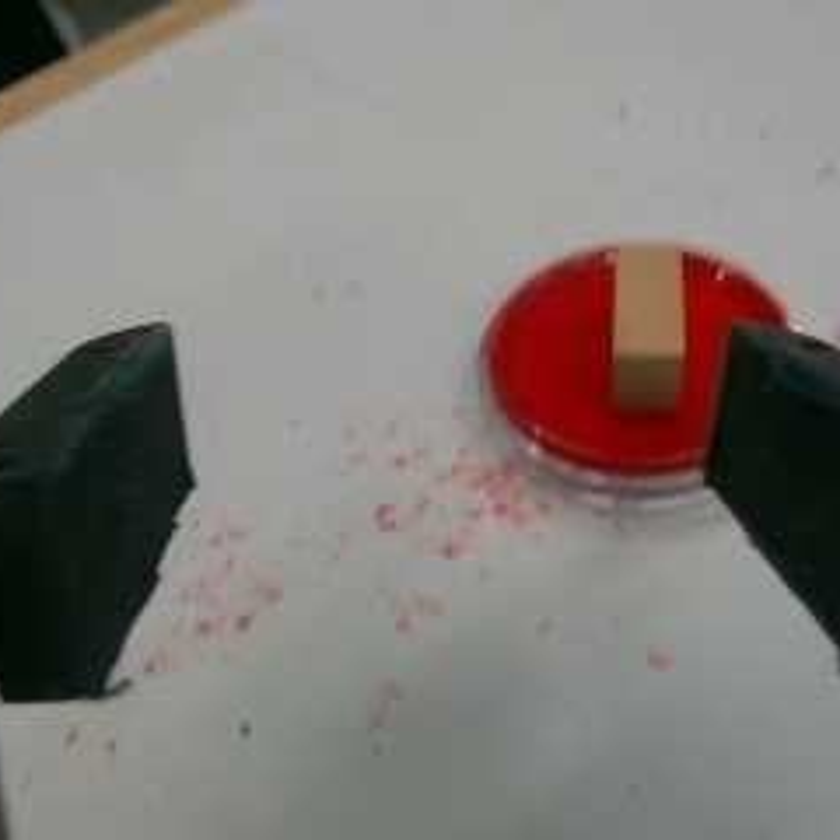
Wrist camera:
Q1. Okay, and how long is the small wooden block @ (x=649, y=341)? Answer in a sentence.
A1. The true length of the small wooden block @ (x=649, y=341), not its pixel size, is 4 cm.

Q2. How far away from the viewer does the red ink dish @ (x=624, y=456) sit? Answer in a sentence.
A2. In camera coordinates, the red ink dish @ (x=624, y=456) has a depth of 17 cm.

Q3. What's the range from the camera to the small wooden block @ (x=649, y=341)? Answer in a sentence.
A3. The estimated depth of the small wooden block @ (x=649, y=341) from the camera is 17 cm.

Q4. Judging from the image, how far is the small wooden block @ (x=649, y=341) from the red ink dish @ (x=624, y=456)? Answer in a sentence.
A4. The distance separating the small wooden block @ (x=649, y=341) and the red ink dish @ (x=624, y=456) is roughly 3 cm.

